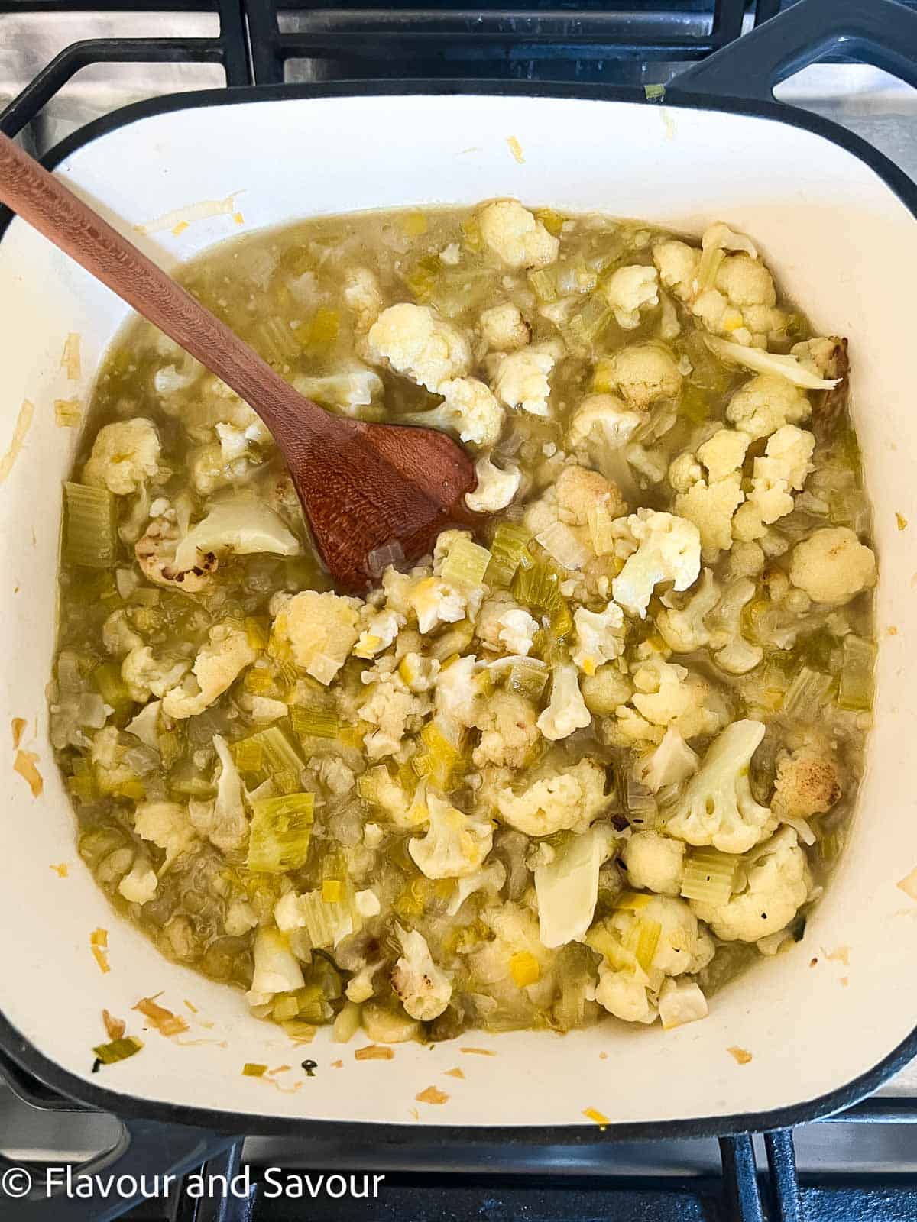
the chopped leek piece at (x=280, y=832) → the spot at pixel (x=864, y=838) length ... 16.9 centimeters.
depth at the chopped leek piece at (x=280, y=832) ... 38.4 centimeters.
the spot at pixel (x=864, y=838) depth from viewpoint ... 38.5 centimeters.
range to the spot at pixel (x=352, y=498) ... 39.9 centimeters.
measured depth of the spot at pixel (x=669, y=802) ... 38.8 centimeters.
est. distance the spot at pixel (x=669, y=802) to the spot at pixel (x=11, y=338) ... 23.4 centimeters.
